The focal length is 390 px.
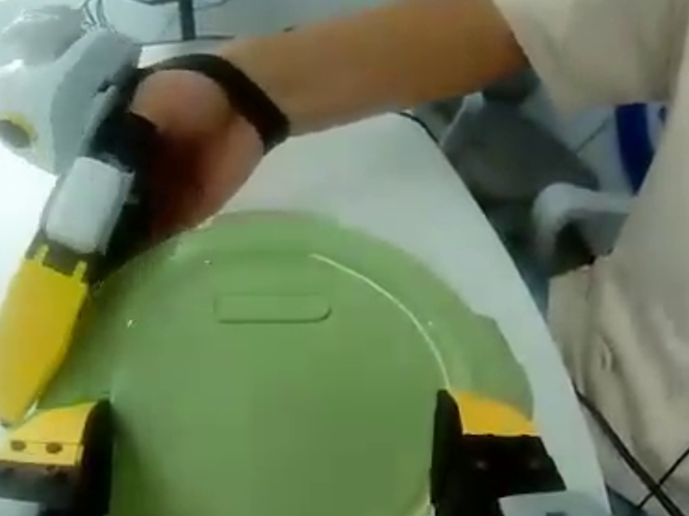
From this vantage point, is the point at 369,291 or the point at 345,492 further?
the point at 369,291

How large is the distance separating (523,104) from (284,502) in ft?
4.573

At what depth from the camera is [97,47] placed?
12.4 centimetres

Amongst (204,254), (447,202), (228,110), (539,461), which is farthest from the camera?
(447,202)

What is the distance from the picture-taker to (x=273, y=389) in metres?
0.127

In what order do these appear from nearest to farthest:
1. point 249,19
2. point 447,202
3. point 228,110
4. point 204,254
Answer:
1. point 204,254
2. point 228,110
3. point 447,202
4. point 249,19

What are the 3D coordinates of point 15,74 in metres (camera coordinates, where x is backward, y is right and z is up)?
(-0.110, -0.136, 0.082)

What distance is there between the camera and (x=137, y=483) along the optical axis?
9.5 cm

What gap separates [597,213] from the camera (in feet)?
1.622

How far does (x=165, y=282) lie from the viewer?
14.4 centimetres

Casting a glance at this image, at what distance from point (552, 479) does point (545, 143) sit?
1219 millimetres

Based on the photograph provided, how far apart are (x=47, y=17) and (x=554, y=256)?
61.9 centimetres

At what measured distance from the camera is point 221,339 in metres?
0.135

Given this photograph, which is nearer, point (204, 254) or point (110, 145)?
point (110, 145)

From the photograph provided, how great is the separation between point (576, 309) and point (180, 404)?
437 mm

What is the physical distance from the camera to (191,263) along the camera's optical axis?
15.1 cm

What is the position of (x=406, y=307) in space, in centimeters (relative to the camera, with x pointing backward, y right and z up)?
(-15.1, 2.5, -1.9)

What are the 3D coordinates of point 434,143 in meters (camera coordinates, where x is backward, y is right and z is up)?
(-0.397, 0.098, 0.119)

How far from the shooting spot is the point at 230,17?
898mm

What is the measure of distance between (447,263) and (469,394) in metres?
0.168

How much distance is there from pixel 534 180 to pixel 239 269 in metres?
0.928

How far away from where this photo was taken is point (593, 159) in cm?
97.7
